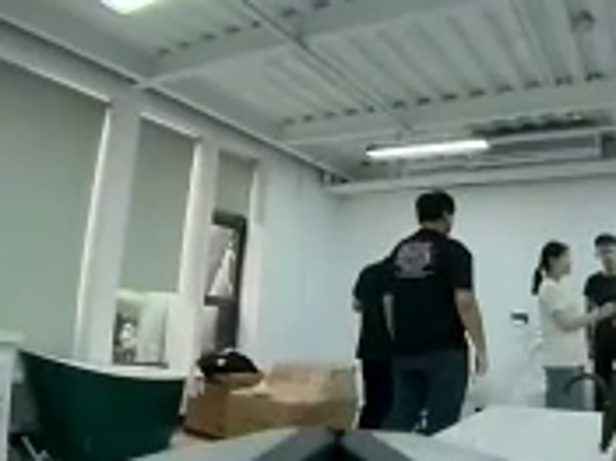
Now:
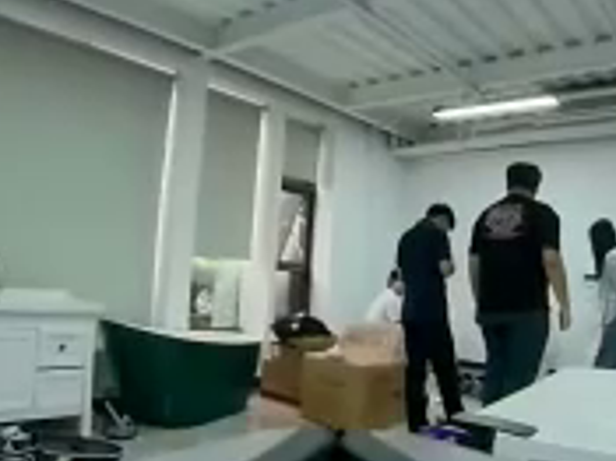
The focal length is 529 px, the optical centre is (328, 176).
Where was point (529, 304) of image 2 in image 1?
[448, 346]
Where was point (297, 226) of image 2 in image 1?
[226, 261]
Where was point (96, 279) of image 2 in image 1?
[17, 309]
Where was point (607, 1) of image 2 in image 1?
[538, 50]
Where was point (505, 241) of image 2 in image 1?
[416, 280]
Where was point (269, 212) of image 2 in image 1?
[198, 246]
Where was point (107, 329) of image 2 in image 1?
[26, 360]
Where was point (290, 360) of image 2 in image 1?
[215, 397]
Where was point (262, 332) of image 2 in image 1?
[187, 368]
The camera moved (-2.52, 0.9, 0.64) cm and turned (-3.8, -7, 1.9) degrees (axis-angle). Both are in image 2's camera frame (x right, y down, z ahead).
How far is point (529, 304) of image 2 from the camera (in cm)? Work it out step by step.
Same point in image 1: (448, 346)
Lens distortion: too large to triangulate
Depth by eye ≈ 257.5 cm
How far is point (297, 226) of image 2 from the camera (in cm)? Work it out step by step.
Same point in image 1: (226, 261)
Lens distortion: small
Corrected for the turn = (226, 261) rotated by (3.8, 7, -1.9) degrees = (295, 226)
Shift in x = 295 − 297 = -2 px, too small to triangulate
Depth by eye ≈ 489.9 cm
